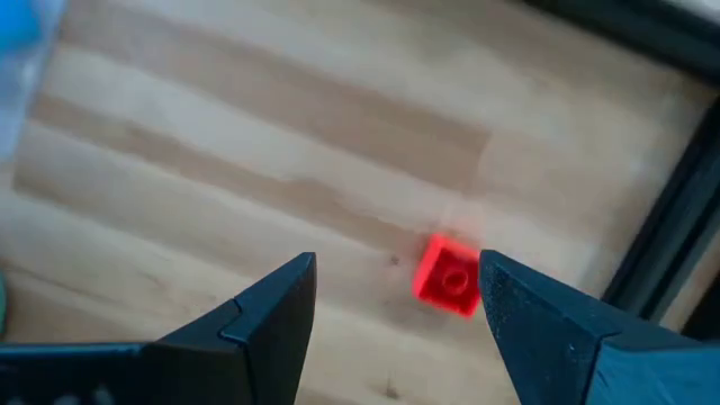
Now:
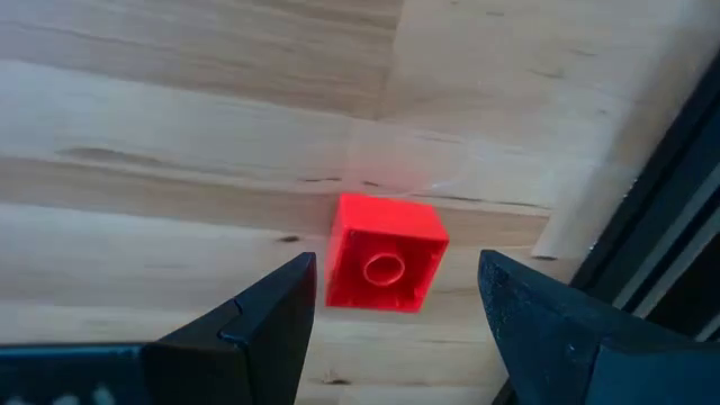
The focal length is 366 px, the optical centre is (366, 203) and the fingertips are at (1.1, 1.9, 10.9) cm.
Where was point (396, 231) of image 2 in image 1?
[466, 256]
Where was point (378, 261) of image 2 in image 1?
[452, 276]
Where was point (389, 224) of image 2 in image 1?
[465, 251]
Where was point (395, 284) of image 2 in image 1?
[461, 294]
